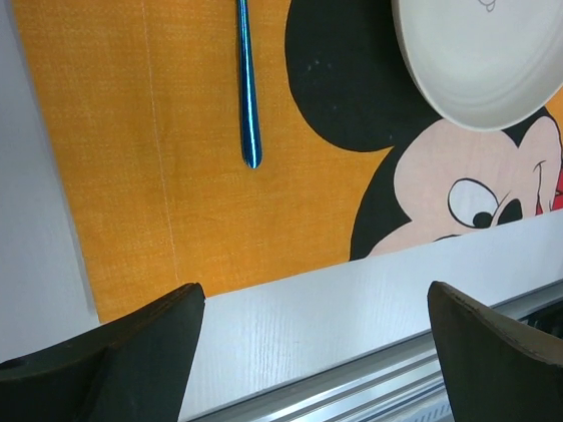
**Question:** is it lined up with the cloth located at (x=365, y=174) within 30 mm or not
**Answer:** no

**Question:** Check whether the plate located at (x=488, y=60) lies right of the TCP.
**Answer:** yes

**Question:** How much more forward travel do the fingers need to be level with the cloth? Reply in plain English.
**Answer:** That'd be 130 mm.

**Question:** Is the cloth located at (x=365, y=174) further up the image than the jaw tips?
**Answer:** Yes.

